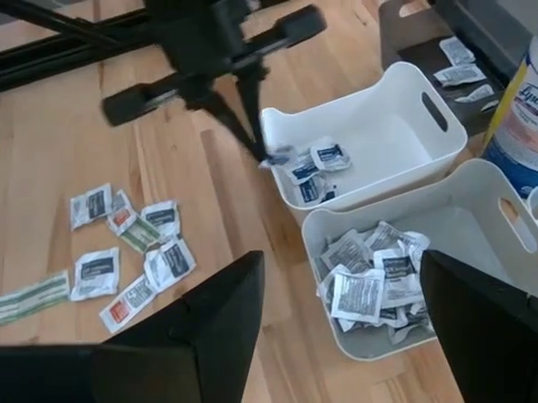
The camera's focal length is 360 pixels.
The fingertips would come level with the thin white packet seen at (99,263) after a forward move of 26.7 cm.
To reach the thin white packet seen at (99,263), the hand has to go left.
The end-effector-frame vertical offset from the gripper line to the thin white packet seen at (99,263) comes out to 15.8 cm down.
